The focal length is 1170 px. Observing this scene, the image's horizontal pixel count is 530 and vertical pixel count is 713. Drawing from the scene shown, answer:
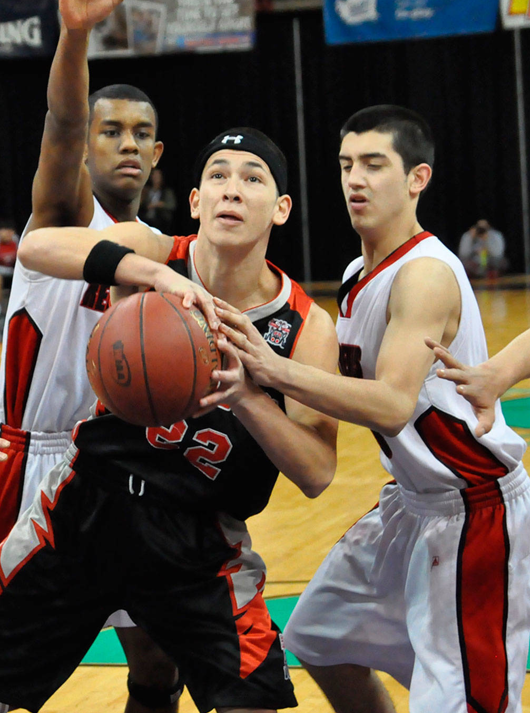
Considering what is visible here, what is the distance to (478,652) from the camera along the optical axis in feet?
9.62

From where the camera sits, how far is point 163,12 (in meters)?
17.7

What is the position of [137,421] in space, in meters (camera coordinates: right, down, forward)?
(-0.29, 0.15, 2.63)

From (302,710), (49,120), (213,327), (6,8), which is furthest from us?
(6,8)

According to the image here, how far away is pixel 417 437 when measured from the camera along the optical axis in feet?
10.0

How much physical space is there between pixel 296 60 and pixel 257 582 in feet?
57.9

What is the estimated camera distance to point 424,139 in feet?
10.7

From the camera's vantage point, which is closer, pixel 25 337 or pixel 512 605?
pixel 512 605

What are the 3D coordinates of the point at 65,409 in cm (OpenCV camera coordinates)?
(-63, 17, 366)

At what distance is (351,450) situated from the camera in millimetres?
8426

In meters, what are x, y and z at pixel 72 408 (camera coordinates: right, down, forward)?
(-0.60, 0.16, 3.67)

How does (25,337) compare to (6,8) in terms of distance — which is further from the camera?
(6,8)

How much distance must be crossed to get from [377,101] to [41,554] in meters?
17.9

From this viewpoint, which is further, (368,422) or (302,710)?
(302,710)

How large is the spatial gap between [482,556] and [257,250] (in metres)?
0.98

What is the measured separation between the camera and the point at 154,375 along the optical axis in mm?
2560

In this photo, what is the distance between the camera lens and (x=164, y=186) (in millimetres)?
20549

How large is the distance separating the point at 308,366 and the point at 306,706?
1896 millimetres

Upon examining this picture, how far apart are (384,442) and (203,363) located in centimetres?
73

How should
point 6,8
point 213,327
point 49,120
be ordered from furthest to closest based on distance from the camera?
point 6,8
point 49,120
point 213,327

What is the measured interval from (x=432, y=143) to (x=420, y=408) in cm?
78

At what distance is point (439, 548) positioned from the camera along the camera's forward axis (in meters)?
3.06

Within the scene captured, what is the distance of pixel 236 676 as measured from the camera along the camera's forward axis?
9.06 feet
